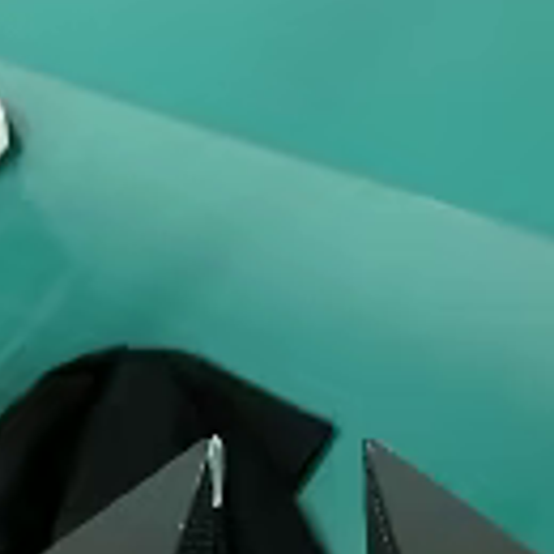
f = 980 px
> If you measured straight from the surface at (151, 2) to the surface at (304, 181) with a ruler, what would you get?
about 0.288 meters
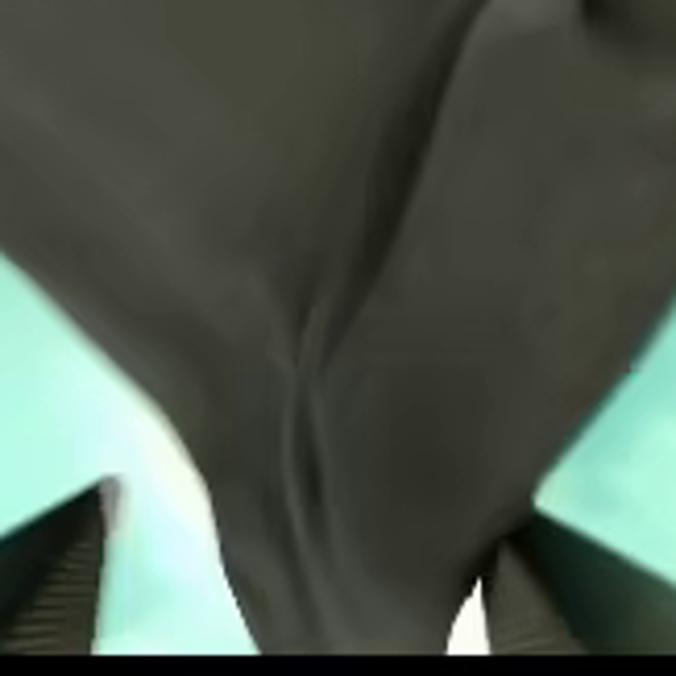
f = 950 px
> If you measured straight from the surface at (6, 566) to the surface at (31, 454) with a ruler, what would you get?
about 0.221 meters
